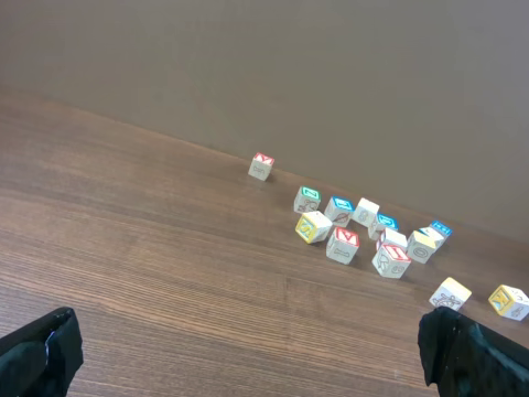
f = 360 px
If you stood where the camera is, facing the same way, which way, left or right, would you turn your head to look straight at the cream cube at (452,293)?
right
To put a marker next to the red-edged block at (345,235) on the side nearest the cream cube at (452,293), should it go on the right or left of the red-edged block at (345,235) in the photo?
right
